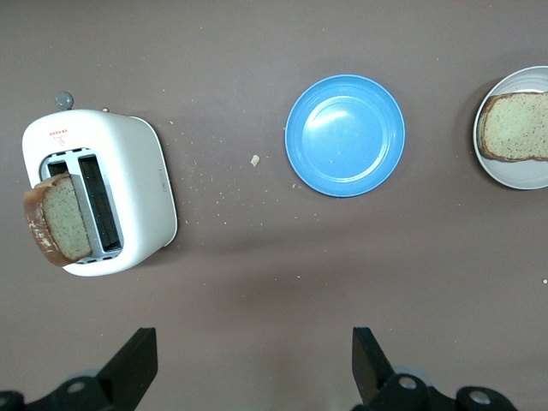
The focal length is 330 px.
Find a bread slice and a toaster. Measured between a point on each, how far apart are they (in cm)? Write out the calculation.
Bread slice: at (52, 209), depth ≈ 38.3 cm
Toaster: at (109, 151), depth ≈ 42.4 cm
Offset across the image ≈ 8.7 cm
Depth offset = 42.4 - 38.3 = 4.1 cm
Distance = √(offset across the image² + depth offset²) = √(8.7² + 4.1²) = 9.6 cm
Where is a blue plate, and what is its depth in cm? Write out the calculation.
Location: (345, 128)
Opposite edges: (345, 74), (345, 196)
Size in the image = 196 - 74 = 122 px
True size ≈ 20.1 cm
Depth = focal length · true size / size in the image = 330 · 20.1 / 122 = 54.4 cm
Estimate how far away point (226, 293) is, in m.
0.62
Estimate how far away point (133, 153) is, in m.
0.46
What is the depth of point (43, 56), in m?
0.56
